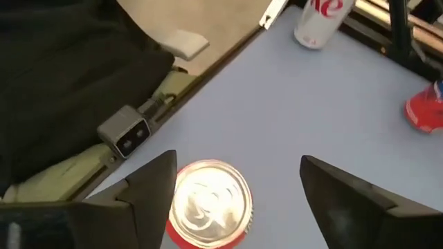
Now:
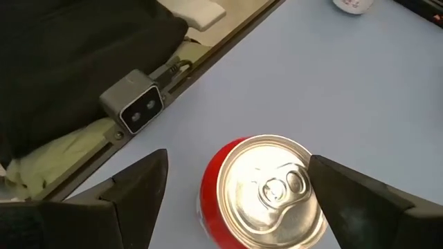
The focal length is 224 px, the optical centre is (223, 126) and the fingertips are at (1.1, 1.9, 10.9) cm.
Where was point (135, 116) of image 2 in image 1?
[126, 143]
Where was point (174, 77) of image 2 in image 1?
[159, 109]
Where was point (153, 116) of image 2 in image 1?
[141, 142]
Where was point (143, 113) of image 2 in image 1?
[133, 140]
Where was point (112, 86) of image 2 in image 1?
[107, 120]
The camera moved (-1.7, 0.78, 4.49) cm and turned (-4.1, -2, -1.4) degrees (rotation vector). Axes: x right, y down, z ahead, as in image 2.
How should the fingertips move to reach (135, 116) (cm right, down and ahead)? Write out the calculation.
Same point in image 1: (126, 143)
Lens distortion: small
Corrected for the turn = (126, 143) rotated by (4.1, 2, 1.4) degrees = (135, 125)
Disparity in y = 125 - 116 = 9 px, too small to triangulate
Depth by eye: about 20.3 cm
Right of the camera = (x - centre x) * depth / focal length = (135 - 223) * 20.3 / 224 = -8.0 cm
Down from the camera = (y - centre y) * depth / focal length = (116 - 126) * 20.3 / 224 = -0.9 cm
Offset = (right, down, depth) - fingertips = (-8.0, -0.9, 20.3) - (1.1, 1.9, 10.9) = (-9.1, -2.8, 9.4) cm
Would closing now pinch that exact spot? no
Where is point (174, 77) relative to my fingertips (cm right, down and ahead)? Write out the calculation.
Same point in image 1: (159, 109)
Lens distortion: small, but the shift is too small to rely on once the turn is undone
Depth by eye: about 23.8 cm
Right of the camera = (x - centre x) * depth / focal length = (174 - 223) * 23.8 / 224 = -5.2 cm
Down from the camera = (y - centre y) * depth / focal length = (77 - 126) * 23.8 / 224 = -5.2 cm
Offset = (right, down, depth) - fingertips = (-5.2, -5.2, 23.8) - (1.1, 1.9, 10.9) = (-6.3, -7.1, 12.9) cm
Would closing now pinch that exact spot? no
